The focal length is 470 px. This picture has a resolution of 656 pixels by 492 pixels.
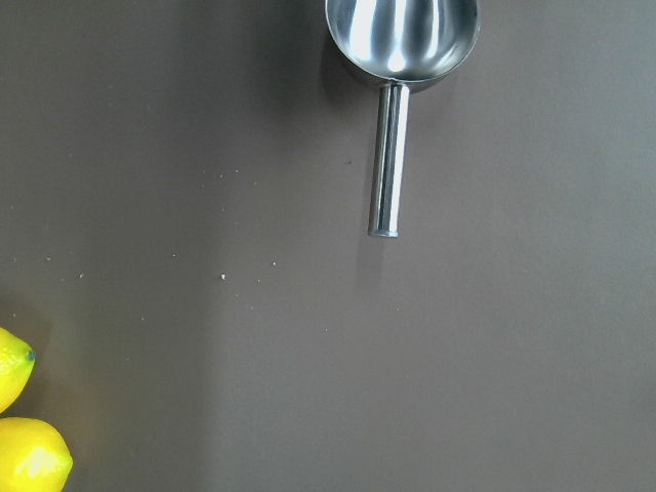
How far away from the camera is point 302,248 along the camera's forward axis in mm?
339

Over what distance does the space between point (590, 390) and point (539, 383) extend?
0.136 feet

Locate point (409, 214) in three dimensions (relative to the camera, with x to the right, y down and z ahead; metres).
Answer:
(0.058, -0.022, 0.343)

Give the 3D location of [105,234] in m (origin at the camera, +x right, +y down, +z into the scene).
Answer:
(-0.156, -0.007, 0.329)

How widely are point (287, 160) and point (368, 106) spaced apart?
0.069 meters

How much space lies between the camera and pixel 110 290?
1.089 ft

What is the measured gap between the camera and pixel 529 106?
0.343 meters

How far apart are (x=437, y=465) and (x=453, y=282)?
0.140 metres

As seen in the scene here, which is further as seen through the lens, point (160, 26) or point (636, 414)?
point (636, 414)

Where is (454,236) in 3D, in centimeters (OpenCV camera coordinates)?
(9.2, -0.6, 34.6)

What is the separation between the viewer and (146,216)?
33.0cm

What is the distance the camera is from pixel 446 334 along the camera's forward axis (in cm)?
35.1

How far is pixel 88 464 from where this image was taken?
0.340 m

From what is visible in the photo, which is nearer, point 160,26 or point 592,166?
point 160,26

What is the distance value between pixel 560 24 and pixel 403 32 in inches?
4.81

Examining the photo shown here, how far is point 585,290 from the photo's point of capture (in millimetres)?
356

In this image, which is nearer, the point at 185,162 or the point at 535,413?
the point at 185,162

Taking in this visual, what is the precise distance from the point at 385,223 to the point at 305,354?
0.397 feet

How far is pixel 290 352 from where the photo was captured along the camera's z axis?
34.4cm

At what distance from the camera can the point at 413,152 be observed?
1.115ft

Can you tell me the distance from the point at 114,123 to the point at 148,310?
131mm
